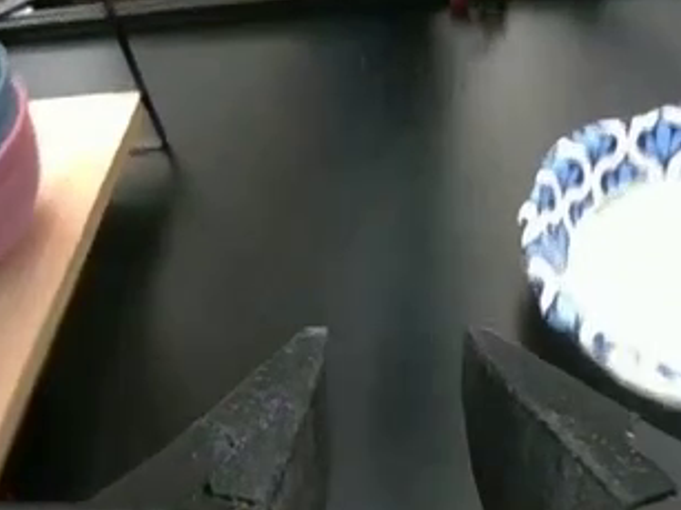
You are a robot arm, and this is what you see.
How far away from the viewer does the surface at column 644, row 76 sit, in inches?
about 18.6 inches
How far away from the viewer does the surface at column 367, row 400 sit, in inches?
about 13.6 inches
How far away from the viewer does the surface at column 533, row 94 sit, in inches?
about 18.8 inches
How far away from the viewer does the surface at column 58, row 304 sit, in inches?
about 14.3 inches
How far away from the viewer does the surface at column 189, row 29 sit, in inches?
about 23.6 inches
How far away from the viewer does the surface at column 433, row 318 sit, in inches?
about 14.6 inches
